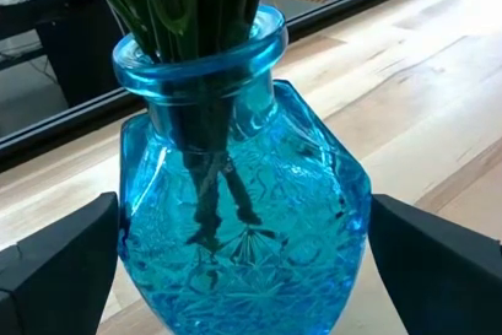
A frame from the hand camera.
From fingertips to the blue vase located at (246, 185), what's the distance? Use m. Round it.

roughly 0.02 m

